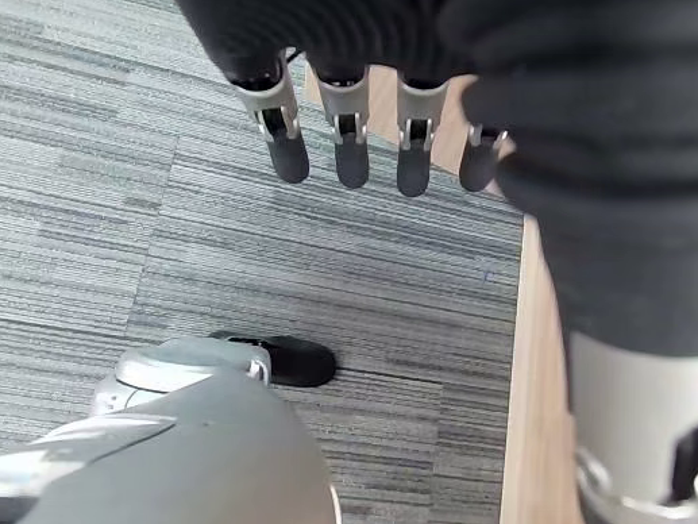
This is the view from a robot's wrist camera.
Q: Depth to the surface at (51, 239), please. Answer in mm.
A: That's 539 millimeters.
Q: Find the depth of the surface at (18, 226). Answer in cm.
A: It's 53.7 centimeters away.
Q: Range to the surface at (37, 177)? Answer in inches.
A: It's roughly 21.7 inches from the lens.
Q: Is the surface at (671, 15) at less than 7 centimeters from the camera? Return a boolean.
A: True
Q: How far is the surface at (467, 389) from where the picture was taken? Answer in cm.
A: 57.1 centimeters or so.
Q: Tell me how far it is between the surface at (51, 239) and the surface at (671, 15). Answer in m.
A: 0.636 meters or so.
